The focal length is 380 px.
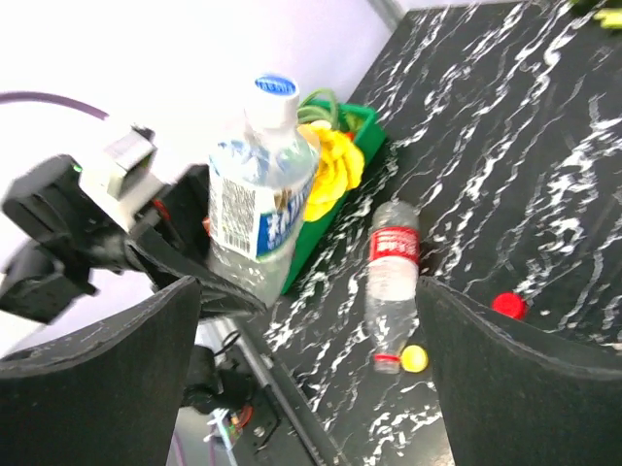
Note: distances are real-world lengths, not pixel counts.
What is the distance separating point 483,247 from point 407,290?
0.11 meters

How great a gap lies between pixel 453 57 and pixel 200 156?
0.51 meters

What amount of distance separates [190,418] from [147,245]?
58.3cm

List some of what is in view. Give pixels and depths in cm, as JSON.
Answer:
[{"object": "held bottle", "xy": [258, 193], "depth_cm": 23.6}, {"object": "red-labelled bottle", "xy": [394, 262], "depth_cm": 49.1}]

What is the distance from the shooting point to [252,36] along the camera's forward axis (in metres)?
0.72

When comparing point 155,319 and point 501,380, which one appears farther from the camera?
point 155,319

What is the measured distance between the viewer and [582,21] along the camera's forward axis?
0.51m

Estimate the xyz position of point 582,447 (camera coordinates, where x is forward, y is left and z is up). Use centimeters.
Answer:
(6.1, -4.4, -3.4)

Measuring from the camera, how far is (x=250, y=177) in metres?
0.23

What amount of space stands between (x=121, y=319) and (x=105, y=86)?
0.69 meters

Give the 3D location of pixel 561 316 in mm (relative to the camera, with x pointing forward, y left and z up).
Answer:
(385, -252, -81)

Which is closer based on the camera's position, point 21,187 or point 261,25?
point 21,187

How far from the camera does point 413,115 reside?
2.163 feet

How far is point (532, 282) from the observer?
1.371 ft

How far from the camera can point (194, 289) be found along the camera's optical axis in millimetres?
140

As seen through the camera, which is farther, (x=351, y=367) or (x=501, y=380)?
(x=351, y=367)

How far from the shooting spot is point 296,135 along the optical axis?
9.36 inches

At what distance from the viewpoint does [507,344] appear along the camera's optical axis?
8.1 centimetres
